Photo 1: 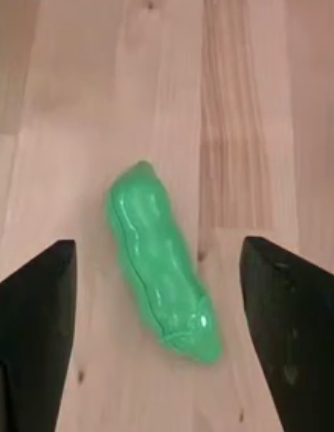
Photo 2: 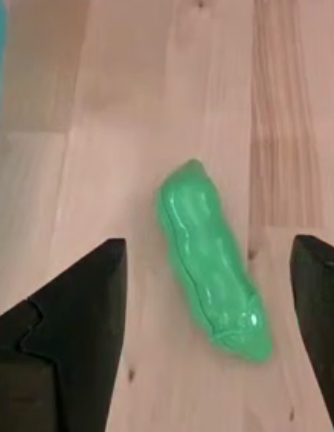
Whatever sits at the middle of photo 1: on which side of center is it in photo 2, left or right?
right
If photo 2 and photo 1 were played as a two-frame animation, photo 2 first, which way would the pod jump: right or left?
left
